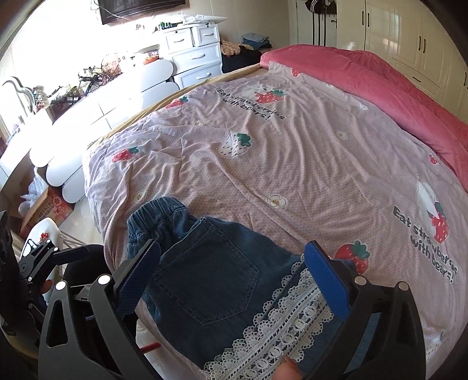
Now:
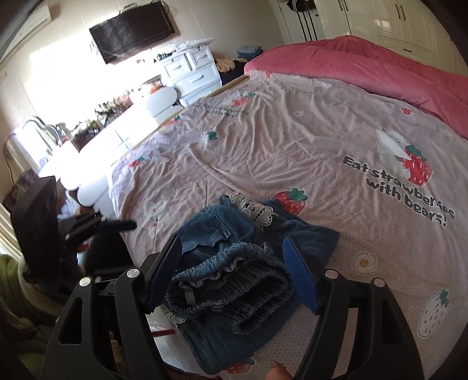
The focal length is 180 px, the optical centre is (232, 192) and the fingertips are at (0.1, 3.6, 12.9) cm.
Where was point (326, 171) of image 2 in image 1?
[383, 224]
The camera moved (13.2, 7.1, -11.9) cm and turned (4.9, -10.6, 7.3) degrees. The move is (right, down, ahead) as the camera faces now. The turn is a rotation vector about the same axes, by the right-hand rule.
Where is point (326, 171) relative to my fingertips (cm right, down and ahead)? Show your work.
Match in image 1: (383, 224)
Lens distortion: too large to triangulate
Depth ≈ 28.5 cm
Right of the camera ≈ 16.8 cm
Down from the camera ≈ -3.7 cm
From the fingertips = (right, down, depth) − fingertips = (16.8, -3.7, 28.5) − (0.1, 3.6, 12.9) = (16.7, -7.3, 15.6) cm
Between the fingers? no
